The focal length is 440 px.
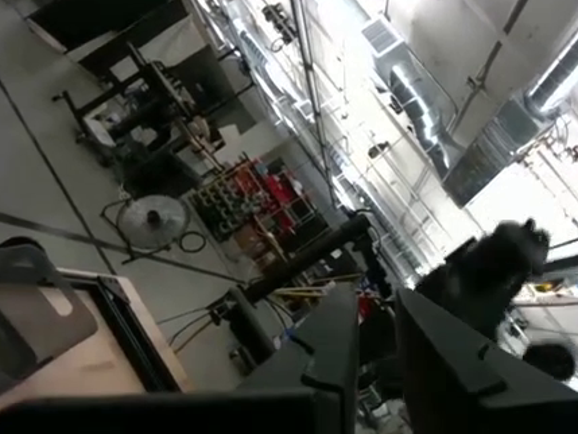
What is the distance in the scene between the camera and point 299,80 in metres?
5.193

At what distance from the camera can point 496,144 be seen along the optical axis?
287.3cm

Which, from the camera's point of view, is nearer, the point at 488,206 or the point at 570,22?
the point at 570,22

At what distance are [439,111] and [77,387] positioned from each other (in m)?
3.836

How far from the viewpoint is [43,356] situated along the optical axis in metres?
0.522

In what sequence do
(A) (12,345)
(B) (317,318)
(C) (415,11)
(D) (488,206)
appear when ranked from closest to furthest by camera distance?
(B) (317,318), (A) (12,345), (C) (415,11), (D) (488,206)

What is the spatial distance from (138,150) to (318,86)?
2171 millimetres

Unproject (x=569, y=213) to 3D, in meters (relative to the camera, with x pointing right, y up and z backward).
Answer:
(2.107, 0.029, -3.044)

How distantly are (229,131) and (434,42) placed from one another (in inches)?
96.26

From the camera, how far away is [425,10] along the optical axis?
10.946 ft

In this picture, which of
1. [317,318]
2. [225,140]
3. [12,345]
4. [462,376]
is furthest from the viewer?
[225,140]

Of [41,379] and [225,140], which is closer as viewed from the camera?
[41,379]

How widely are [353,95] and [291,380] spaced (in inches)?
205.52

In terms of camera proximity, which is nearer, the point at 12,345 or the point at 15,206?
the point at 12,345

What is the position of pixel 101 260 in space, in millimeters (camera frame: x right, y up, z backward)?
(-1050, -251, -2607)

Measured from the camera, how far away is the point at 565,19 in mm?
2228

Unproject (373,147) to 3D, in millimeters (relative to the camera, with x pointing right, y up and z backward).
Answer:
(1025, 829, -5163)

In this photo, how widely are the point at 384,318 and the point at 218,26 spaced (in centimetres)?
528.2

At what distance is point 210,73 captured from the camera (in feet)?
14.971

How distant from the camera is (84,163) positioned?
11.031 feet

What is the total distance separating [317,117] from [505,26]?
2714mm

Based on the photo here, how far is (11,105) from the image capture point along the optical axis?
10.012ft

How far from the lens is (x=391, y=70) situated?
367.1 cm
